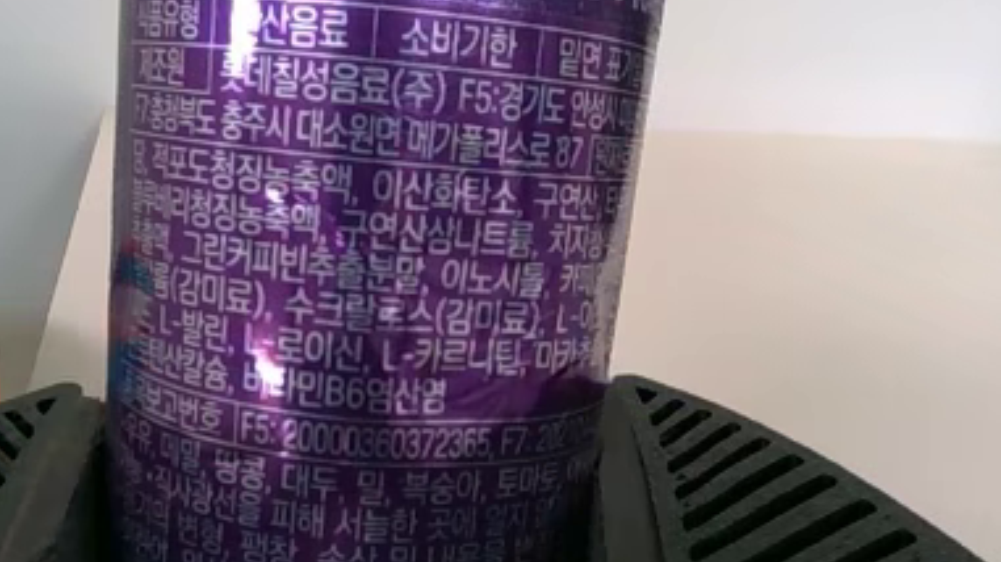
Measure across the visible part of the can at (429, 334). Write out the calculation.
Actual size ≈ 5.1 cm
Endpoints: (110, 324), (612, 341)
Apparent size = sqrt((612 - 110)^2 + (341 - 324)^2) = 502 px
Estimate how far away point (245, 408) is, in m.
0.094
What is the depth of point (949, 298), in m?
0.391
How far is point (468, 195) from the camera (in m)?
0.090
